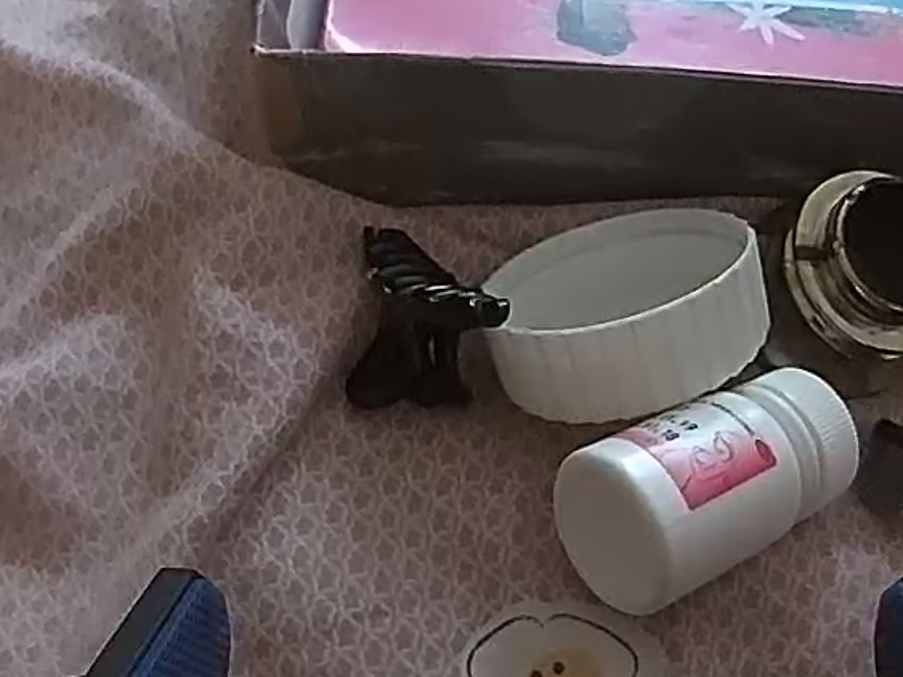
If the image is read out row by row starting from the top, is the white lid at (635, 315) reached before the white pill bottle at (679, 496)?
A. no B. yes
B. yes

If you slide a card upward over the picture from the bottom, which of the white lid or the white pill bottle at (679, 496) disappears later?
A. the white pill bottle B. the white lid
B. the white lid

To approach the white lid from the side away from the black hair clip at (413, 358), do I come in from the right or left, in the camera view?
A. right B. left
A. right

